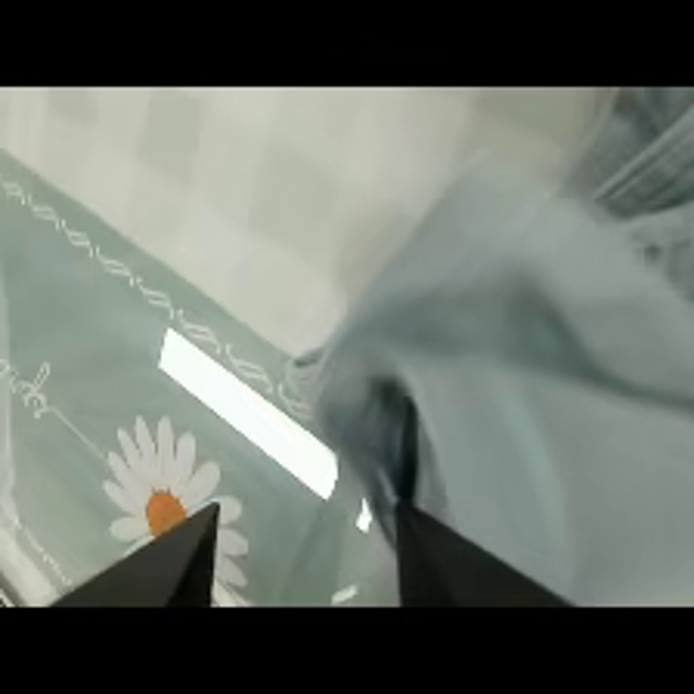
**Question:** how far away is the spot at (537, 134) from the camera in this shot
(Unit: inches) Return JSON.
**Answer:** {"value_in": 8.2}

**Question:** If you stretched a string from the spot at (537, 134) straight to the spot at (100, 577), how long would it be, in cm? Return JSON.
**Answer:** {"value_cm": 17.0}

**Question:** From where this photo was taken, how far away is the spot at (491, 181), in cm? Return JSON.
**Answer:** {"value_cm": 22.1}

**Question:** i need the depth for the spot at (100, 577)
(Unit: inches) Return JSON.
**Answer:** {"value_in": 5.6}

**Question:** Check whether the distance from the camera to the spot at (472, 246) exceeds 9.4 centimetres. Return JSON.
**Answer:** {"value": true}

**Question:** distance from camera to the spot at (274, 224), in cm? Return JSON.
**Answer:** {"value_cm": 29.1}

